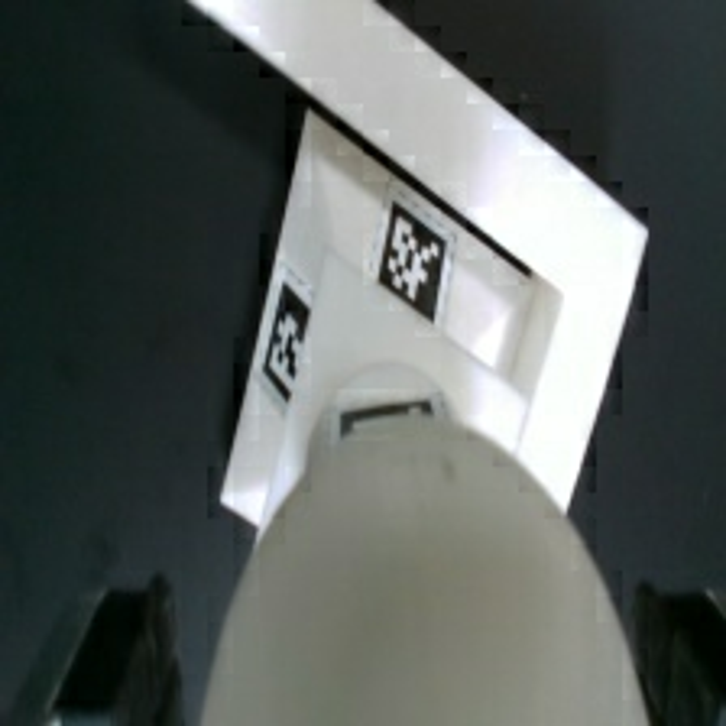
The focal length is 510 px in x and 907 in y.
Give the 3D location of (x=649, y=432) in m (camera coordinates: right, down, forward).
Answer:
(0.108, 0.016, 0.198)

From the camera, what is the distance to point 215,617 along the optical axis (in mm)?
201

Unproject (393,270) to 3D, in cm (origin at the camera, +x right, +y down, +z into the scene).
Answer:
(0.8, -1.6, 16.9)

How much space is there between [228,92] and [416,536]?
0.433ft

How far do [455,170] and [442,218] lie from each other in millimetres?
21

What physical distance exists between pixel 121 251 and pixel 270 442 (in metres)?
0.066

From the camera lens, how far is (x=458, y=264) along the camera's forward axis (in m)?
0.175

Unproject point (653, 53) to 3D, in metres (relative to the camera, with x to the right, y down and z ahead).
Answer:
(0.100, -0.060, 0.180)

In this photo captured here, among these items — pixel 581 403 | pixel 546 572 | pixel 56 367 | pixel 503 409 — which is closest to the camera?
pixel 546 572

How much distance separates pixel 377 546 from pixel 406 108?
9.4cm

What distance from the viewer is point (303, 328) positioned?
169mm

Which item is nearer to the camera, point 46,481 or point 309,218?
point 309,218

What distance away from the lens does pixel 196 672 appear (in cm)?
20.4

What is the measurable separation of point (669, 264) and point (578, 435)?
59mm

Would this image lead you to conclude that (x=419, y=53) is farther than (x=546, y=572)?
Yes

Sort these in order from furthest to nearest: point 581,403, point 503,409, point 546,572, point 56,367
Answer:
point 56,367, point 581,403, point 503,409, point 546,572

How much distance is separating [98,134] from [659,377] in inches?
8.24

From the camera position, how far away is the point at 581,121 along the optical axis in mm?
182

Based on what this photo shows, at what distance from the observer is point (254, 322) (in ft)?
0.613

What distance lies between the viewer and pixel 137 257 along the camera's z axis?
183 millimetres

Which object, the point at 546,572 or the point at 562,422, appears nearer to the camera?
the point at 546,572

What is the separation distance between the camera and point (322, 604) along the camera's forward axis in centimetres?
7.5

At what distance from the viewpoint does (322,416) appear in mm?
127
